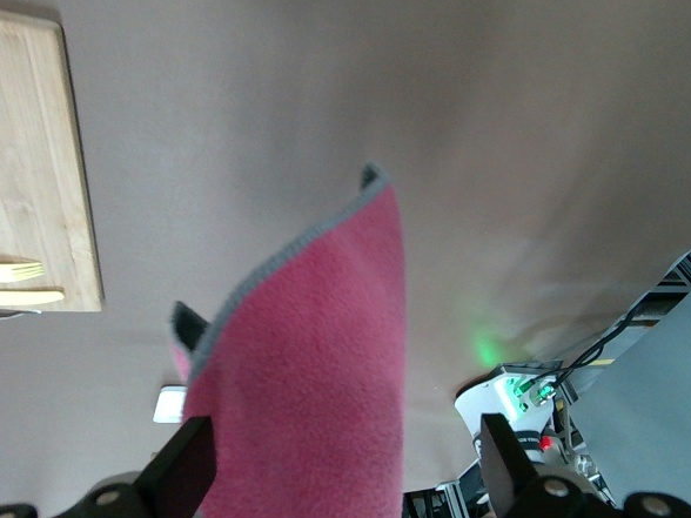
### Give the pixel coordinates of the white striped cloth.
No white striped cloth in view.

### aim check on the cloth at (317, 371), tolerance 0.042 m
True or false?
True.

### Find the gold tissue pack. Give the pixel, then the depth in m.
Not found.

